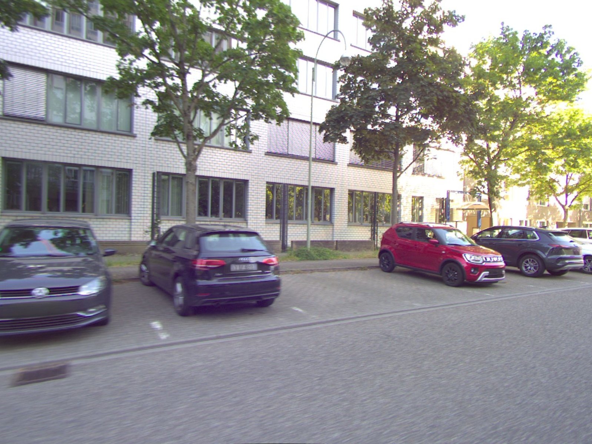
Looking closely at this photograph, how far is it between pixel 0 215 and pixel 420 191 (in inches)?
930

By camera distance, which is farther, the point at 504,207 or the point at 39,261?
the point at 504,207

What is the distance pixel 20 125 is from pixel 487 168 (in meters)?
19.5

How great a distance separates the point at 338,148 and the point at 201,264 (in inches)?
692

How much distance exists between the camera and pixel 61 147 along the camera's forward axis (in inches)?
563

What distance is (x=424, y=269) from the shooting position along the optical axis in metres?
10.5

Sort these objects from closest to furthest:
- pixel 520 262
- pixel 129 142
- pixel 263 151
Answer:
pixel 520 262, pixel 129 142, pixel 263 151

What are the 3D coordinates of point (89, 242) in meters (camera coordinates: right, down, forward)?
(-3.80, 0.36, 6.55)

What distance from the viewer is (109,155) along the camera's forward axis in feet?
50.0

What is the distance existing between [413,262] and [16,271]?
9.51m

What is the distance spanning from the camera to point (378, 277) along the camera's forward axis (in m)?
10.5

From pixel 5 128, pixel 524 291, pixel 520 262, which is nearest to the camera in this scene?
pixel 524 291

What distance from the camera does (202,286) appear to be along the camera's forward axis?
537 cm

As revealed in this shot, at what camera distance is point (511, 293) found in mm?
8705

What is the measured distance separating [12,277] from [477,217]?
2806 centimetres

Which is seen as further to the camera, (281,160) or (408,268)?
(281,160)

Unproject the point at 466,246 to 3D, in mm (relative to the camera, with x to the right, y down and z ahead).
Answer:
(4579, 630, 9987)

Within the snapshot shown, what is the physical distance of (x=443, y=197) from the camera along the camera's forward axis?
25072mm

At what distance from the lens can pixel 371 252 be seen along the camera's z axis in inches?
626

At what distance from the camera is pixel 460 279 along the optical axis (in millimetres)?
9613

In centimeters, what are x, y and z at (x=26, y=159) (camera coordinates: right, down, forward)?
(-1053, -236, 1384)

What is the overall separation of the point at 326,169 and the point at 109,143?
11557mm

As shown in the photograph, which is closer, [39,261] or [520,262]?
[39,261]
